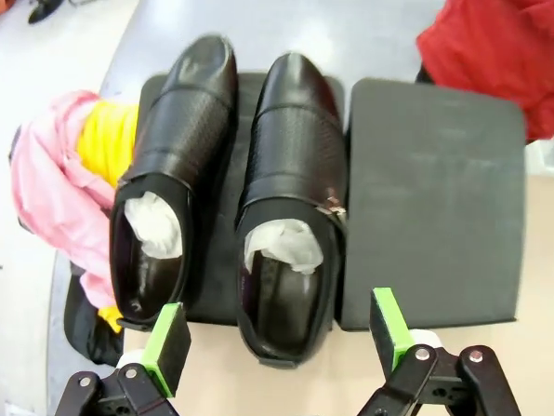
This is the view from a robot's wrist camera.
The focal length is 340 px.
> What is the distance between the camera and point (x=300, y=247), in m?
Point (x=300, y=247) appears at a camera distance of 0.235 m.
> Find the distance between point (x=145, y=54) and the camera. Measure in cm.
Relative to the camera, point (x=145, y=54) sits at a depth of 163.4 cm.
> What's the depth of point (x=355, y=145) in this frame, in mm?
The camera sees point (x=355, y=145) at a depth of 314 mm.
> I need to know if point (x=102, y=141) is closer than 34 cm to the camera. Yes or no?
no
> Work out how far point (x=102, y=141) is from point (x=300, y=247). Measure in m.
The distance of point (x=102, y=141) from point (x=300, y=247) is about 0.564 m.
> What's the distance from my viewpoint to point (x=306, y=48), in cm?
Looking through the camera, point (x=306, y=48) is about 159.9 cm away.
